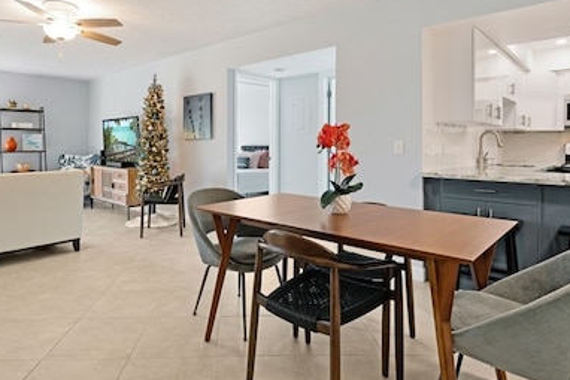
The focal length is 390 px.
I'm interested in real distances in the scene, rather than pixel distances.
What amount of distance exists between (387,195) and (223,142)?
2.37m

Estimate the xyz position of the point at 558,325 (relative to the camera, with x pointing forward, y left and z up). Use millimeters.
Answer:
(1386, -850, -412)

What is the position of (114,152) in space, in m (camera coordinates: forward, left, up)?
(6.72, 3.15, 0.70)

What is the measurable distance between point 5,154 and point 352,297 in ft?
24.0

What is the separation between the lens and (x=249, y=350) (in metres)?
1.92

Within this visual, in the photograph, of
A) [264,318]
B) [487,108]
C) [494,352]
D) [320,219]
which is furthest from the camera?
[487,108]

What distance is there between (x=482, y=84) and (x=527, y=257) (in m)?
1.40

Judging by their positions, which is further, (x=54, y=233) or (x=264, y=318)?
(x=54, y=233)

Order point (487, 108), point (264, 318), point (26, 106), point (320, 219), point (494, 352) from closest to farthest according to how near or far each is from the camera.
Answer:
point (494, 352) → point (320, 219) → point (264, 318) → point (487, 108) → point (26, 106)

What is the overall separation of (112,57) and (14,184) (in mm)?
2864

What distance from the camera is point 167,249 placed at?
413 cm

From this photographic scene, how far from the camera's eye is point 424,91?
325 centimetres

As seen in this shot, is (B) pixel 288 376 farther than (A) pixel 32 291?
No

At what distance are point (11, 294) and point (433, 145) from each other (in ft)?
11.8

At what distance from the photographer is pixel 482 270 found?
6.52 feet

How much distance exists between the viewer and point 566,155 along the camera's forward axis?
16.6 ft

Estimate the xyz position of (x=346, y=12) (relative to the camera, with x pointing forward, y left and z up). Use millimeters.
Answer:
(3593, -581, 1717)

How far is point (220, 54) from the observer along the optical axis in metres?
4.87

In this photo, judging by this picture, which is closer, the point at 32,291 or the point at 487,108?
the point at 32,291

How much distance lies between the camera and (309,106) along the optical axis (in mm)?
5738

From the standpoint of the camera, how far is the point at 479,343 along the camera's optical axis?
1.50 meters

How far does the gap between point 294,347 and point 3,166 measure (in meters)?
6.85

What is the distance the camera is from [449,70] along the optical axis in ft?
10.8
